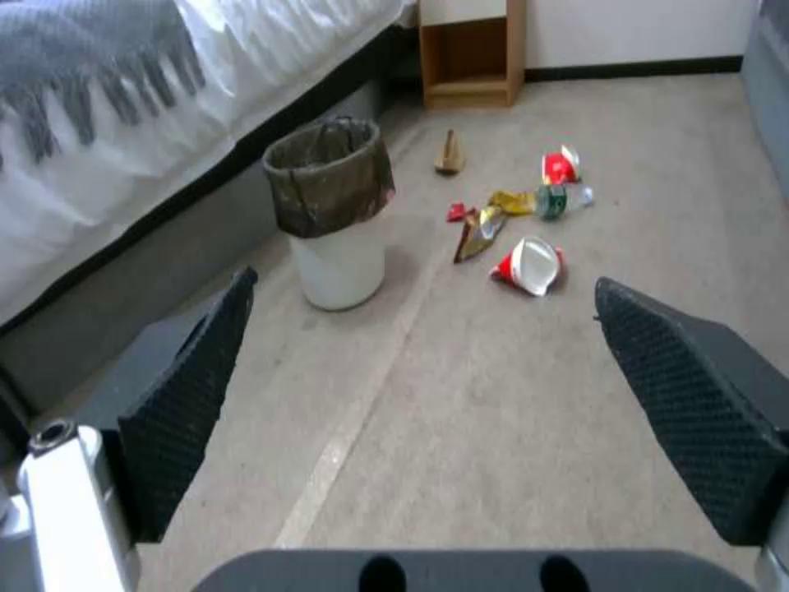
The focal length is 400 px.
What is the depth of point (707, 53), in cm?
154.7
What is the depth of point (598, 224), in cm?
97.3
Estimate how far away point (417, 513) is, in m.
0.550
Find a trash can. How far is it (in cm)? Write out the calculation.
Pixel: (329, 169)
Edge pixels: (280, 228), (388, 201)
Apparent span = √((388 − 280)² + (228 − 201)²) = 111 px
Physical span ≈ 22.5 cm
Depth = focal length × physical span / apparent span = 400 × 22.5 / 111 = 81.1 cm
